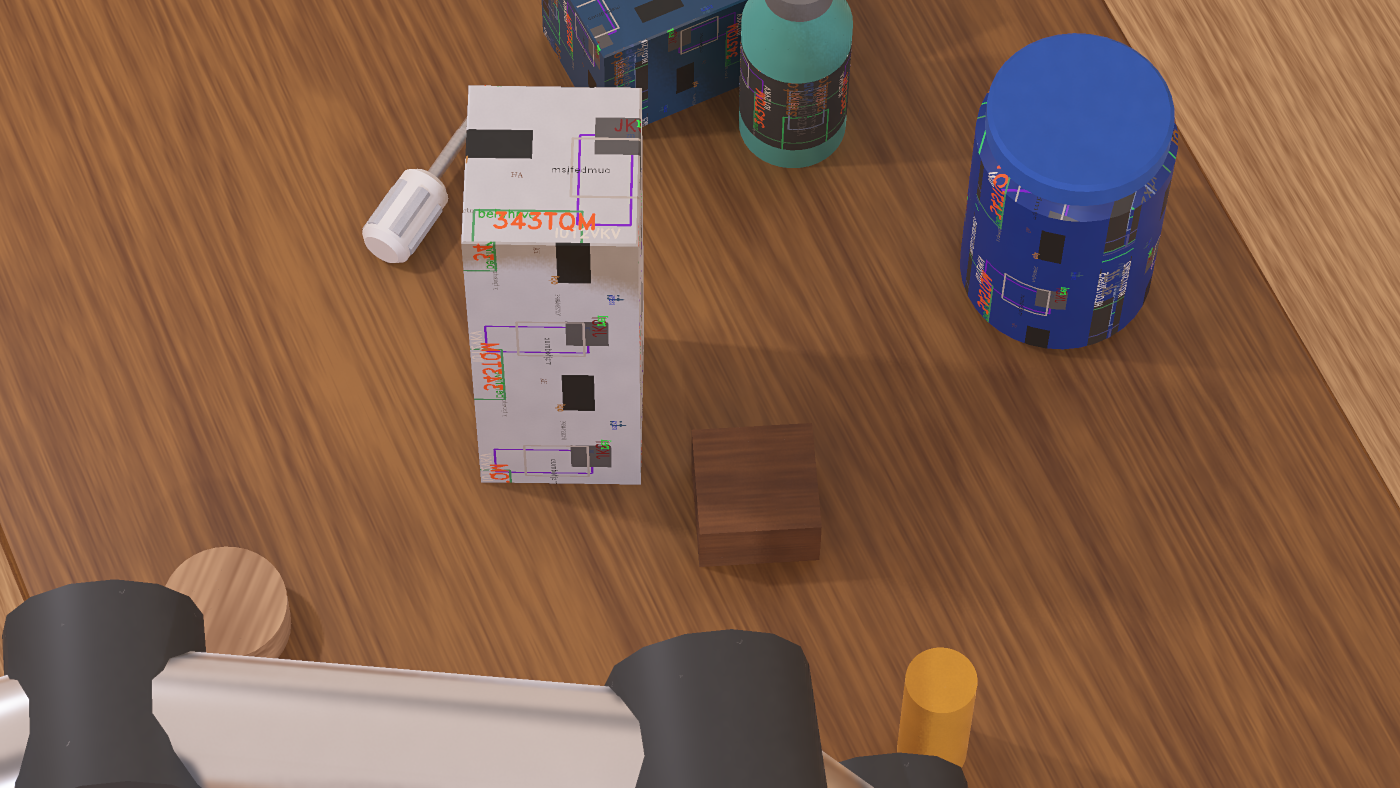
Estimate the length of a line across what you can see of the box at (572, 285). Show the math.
Real span ≈ 6.9 cm
Edges: (465, 285), (643, 285)
Span in pixels = 643 − 465 = 178 px
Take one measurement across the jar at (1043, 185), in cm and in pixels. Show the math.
Real span ≈ 8.2 cm
Edges: (970, 171), (1164, 210)
Span in pixels = √((1164 − 970)² + (210 − 171)²) = 198 px
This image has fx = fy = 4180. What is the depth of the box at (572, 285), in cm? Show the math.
Distance = focal length × real span ÷ span in pixels = 4180 × 6.9 ÷ 178 = 162.0 cm
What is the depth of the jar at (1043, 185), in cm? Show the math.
Distance = focal length × real span ÷ span in pixels = 4180 × 8.2 ÷ 198 = 173.1 cm
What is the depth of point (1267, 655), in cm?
173.9
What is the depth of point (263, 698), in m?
1.38
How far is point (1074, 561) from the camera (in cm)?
176.0
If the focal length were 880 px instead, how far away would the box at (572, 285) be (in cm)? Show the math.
Distance = focal length × real span ÷ span in pixels = 880 × 6.9 ÷ 178 = 34.1 cm
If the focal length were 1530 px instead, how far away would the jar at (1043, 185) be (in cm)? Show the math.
Distance = focal length × real span ÷ span in pixels = 1530 × 8.2 ÷ 198 = 63.4 cm
